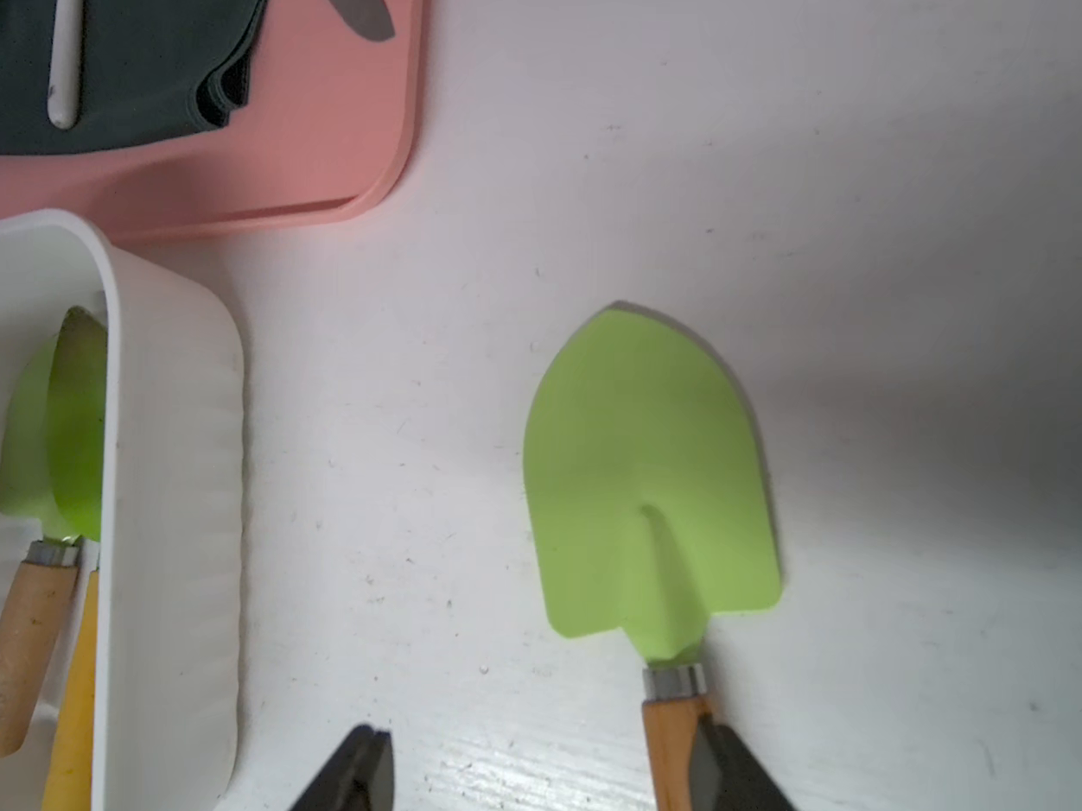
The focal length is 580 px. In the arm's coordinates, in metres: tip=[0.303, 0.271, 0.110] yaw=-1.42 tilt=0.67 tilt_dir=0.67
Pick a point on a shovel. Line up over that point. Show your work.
Shovel: at (644, 465)
Spot straight below the gripper: (647, 628)
Error right in the picture: about -0.001 m
Error up in the picture: about 0.048 m
Picture right, in the arm's axes = (cos(yaw), sin(yaw)) = (cos(-1.42), sin(-1.42)) = (0.150, -0.989)
Picture up, in the arm's axes = (-sin(yaw), cos(yaw)) = (0.989, 0.150)
Move = error right * picture right + error up * picture up = -0.001 * (0.150, -0.989) + 0.048 * (0.989, 0.150) = (0.047, 0.008) m
Target = tip + move = (0.303, 0.271) + (0.047, 0.008) = (0.350, 0.279) m
Distance to move = sqrt(0.047^2 + 0.008^2) = 0.048 m
Already lined up (within 0.02 m)? 0.048 >= 0.02, so no
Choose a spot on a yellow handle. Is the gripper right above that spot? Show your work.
Yellow handle: at (67, 797)
Spot straight below the gripper: (647, 628)
Error right in the picture: about -0.222 m
Error up in the picture: about -0.074 m
Picture right, in the arm's axes = (cos(yaw), sin(yaw)) = (cos(-1.42), sin(-1.42)) = (0.150, -0.989)
Picture up, in the arm's axes = (-sin(yaw), cos(yaw)) = (0.989, 0.150)
Move = error right * picture right + error up * picture up = -0.222 * (0.150, -0.989) + (-0.074) * (0.989, 0.150) = (-0.106, 0.208) m
Target = tip + move = (0.303, 0.271) + (-0.106, 0.208) = (0.197, 0.479) m
Distance to move = sqrt((-0.106)^2 + 0.208^2) = 0.233 m
Lined up (within 0.02 m)? 0.233 >= 0.02, so no
